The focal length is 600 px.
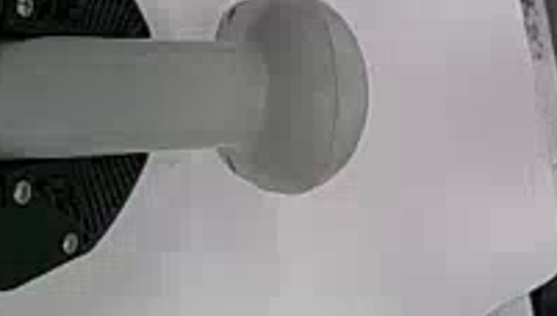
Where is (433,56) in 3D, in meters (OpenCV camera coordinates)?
(0.108, -0.070, 0.404)

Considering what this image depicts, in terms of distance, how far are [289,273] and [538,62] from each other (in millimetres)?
2427

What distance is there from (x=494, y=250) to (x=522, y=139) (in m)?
0.11

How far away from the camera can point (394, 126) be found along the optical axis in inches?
14.28

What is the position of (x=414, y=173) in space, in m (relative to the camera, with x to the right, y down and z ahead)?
(0.085, 0.009, 0.371)

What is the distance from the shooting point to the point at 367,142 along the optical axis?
1.122 ft

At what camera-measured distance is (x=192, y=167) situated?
265 mm

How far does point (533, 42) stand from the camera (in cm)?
241.5

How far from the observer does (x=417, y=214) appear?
14.43 inches

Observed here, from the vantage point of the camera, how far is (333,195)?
1.046 feet

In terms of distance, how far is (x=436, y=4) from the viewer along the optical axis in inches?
16.39

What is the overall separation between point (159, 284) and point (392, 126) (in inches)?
6.89

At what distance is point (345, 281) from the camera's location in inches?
12.46

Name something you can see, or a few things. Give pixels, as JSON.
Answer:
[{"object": "scanner", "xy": [292, 90]}]

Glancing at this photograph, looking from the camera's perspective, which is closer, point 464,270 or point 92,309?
point 92,309

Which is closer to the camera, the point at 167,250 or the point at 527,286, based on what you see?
the point at 167,250

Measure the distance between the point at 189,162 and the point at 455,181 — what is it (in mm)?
210
